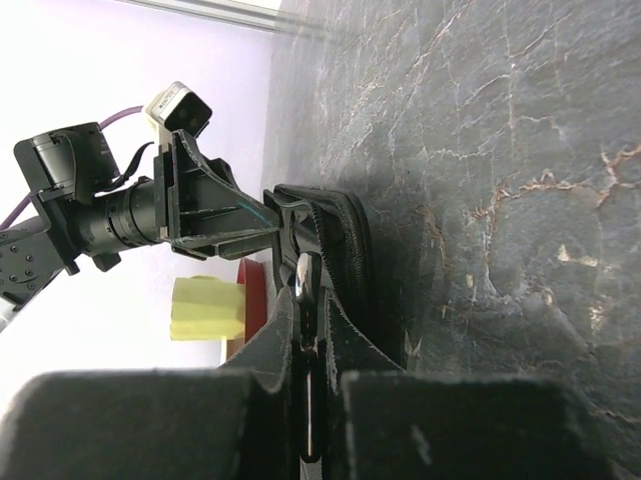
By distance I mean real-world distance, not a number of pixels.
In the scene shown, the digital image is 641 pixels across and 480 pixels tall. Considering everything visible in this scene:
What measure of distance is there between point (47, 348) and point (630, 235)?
2.890 ft

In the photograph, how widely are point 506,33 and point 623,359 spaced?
3.26 inches

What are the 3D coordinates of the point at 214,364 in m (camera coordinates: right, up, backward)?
(-0.213, -0.254, -0.803)

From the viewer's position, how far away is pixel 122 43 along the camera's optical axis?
2.221 ft

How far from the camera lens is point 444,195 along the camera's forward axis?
0.410 ft

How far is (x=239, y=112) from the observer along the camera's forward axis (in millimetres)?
744

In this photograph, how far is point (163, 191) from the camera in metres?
0.318

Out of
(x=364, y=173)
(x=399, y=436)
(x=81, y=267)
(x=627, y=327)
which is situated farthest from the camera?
(x=81, y=267)

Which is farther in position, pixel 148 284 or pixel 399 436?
pixel 148 284

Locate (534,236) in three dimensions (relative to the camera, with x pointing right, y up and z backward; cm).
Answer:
(4.9, 0.1, -8.8)

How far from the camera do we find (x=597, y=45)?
0.076 meters

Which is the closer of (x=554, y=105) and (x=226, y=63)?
(x=554, y=105)

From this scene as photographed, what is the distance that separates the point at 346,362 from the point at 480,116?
0.078 m

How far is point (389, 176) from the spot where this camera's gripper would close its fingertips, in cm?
6.1

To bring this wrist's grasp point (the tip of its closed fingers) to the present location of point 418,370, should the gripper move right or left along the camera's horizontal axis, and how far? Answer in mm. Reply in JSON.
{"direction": "right", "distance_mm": 36}

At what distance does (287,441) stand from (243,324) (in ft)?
1.543

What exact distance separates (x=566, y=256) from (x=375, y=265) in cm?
9.9

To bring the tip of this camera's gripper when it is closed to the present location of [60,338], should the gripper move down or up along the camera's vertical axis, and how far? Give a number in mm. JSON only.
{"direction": "down", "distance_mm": 161}

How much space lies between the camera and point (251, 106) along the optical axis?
2.451 ft

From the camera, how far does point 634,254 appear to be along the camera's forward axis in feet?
0.218

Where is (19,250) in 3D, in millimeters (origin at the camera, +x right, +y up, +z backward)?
(-266, -8, -344)

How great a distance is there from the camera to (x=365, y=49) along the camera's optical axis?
20.8cm

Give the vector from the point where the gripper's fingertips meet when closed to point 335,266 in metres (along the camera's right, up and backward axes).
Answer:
(0.009, 0.010, -0.013)

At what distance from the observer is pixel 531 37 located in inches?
3.67

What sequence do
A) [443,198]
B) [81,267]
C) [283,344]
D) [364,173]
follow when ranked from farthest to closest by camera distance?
[81,267] > [364,173] > [443,198] > [283,344]

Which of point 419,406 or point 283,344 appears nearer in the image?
point 419,406

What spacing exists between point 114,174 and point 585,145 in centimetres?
38.0
